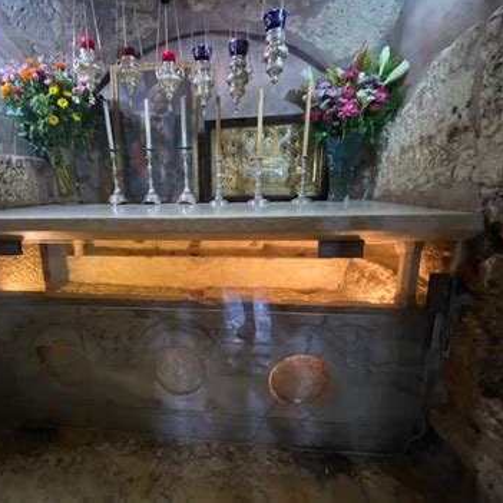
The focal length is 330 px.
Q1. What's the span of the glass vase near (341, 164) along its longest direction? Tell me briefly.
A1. Looks like 29 cm.

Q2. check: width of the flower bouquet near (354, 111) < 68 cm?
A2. Yes.

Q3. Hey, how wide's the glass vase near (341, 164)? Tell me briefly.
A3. Around 13 cm across.

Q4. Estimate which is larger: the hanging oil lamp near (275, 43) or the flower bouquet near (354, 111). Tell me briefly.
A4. I think the flower bouquet.

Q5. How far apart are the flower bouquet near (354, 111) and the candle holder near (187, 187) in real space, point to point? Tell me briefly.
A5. That's roughly 74 cm.

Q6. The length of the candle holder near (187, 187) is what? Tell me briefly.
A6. Somewhere around 23 cm.

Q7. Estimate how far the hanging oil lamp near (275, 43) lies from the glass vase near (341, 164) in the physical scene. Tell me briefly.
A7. ~57 cm

